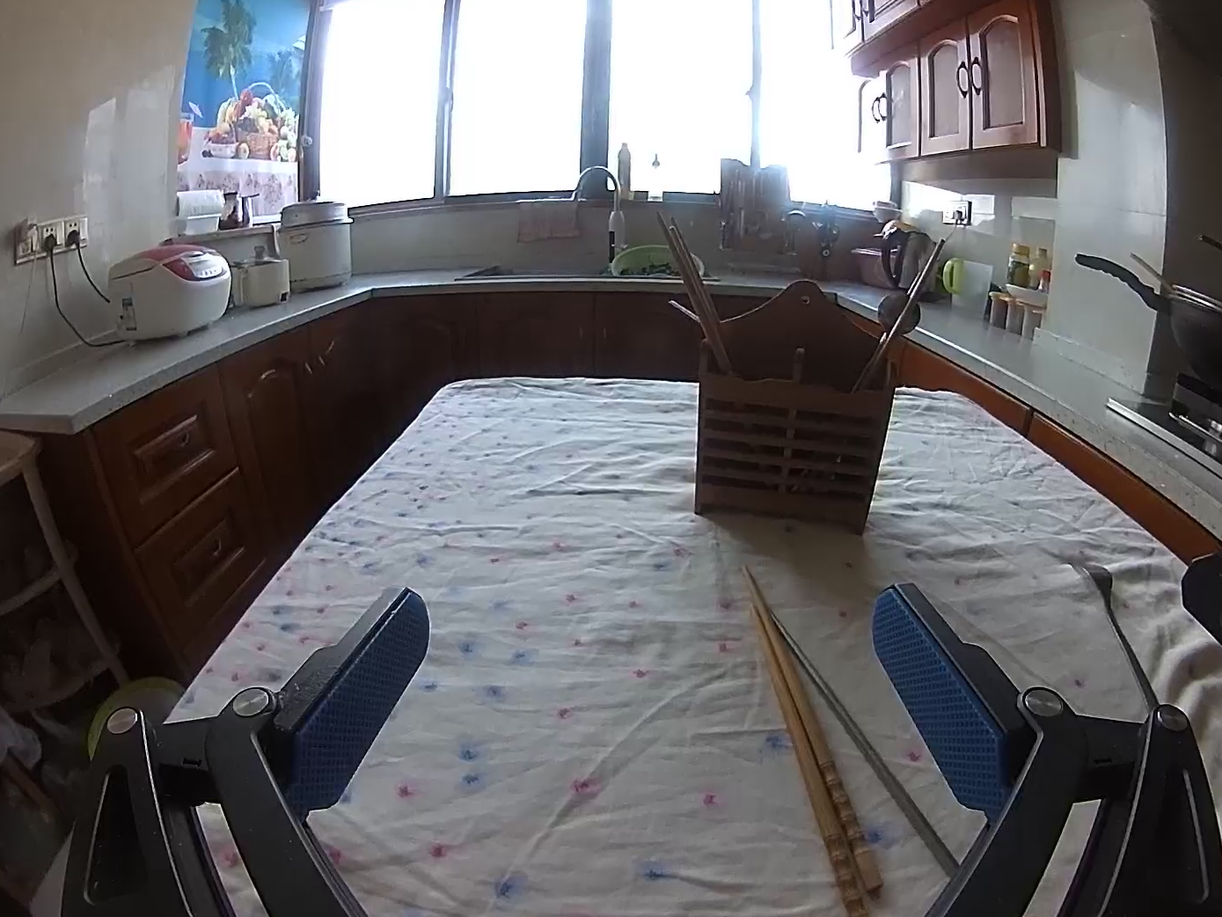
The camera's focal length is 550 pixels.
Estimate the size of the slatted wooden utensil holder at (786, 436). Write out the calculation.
Actual size ≈ 19.3 cm
Edges: (779, 515), (809, 281)
Size in pixels = √((809 − 779)² + (515 − 281)²) = 236 px
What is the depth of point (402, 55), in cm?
182.9
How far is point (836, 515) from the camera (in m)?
0.414
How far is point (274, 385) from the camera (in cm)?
105.3
